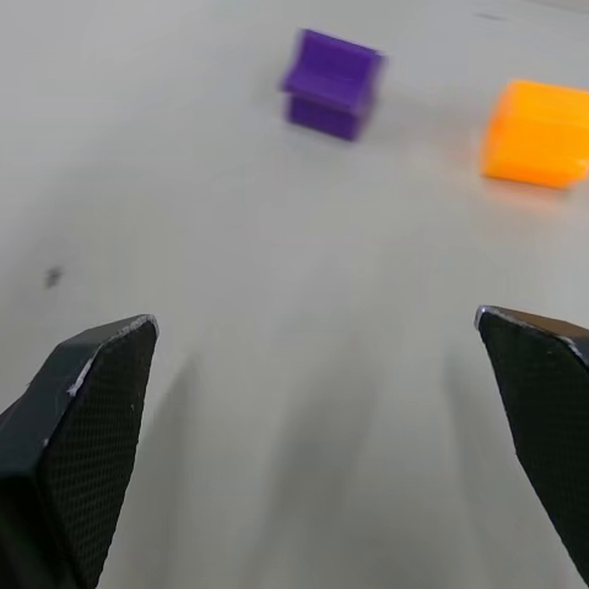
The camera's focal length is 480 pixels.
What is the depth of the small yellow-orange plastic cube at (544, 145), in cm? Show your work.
Real size ≈ 3.2 cm
Opposite edges: (538, 185), (555, 86)
Size in the image = √((555 - 538)² + (185 - 86)²) = 100 px
Depth = focal length × real size / size in the image = 480 × 3.2 / 100 = 15.4 cm
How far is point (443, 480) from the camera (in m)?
0.109
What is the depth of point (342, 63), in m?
0.169
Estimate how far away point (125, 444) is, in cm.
8.3
